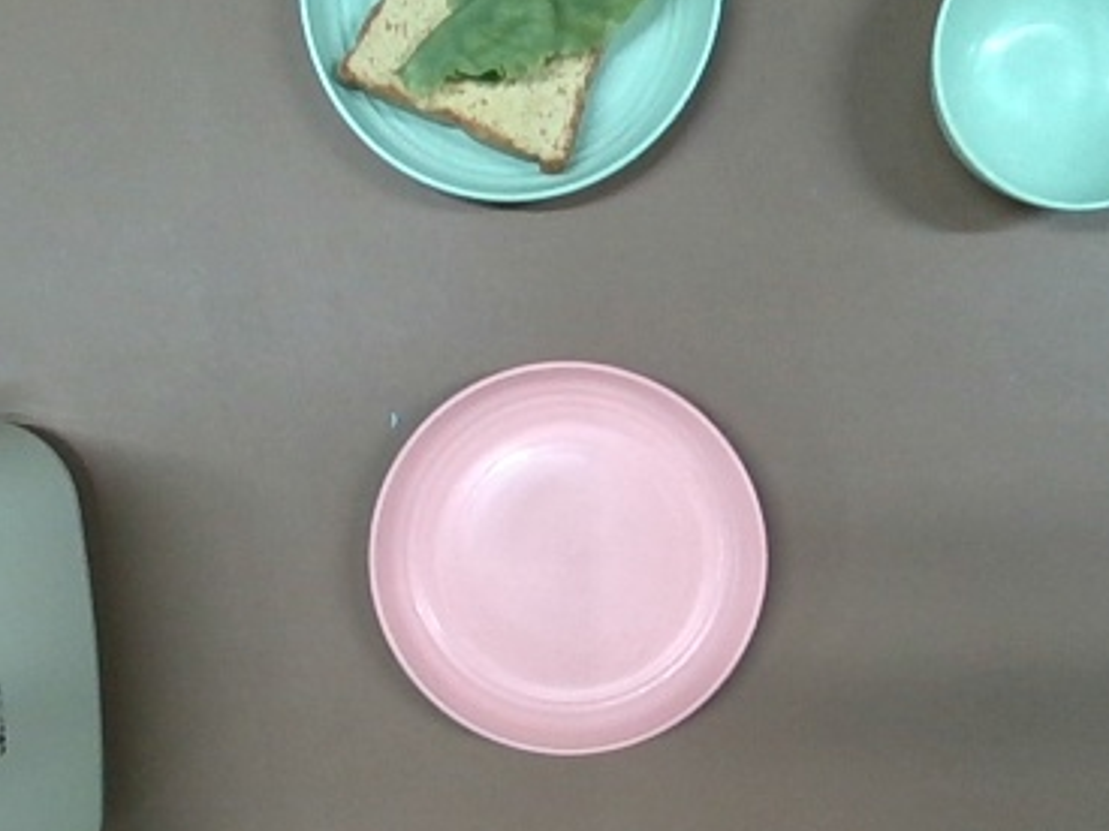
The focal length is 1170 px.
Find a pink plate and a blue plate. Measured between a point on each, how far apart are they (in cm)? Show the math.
Pink plate: at (571, 543), depth ≈ 60.7 cm
Blue plate: at (658, 58), depth ≈ 55.8 cm
Difference in the image plane ≈ 23.5 cm
Depth difference = 60.7 - 55.8 = 4.9 cm
Straight-line distance = sqrt(difference in the image plane^2 + depth difference^2) = sqrt(23.5^2 + 4.9^2) = 24.0 cm
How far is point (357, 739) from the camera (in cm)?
62.9
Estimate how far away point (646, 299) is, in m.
0.586
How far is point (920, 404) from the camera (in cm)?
58.7
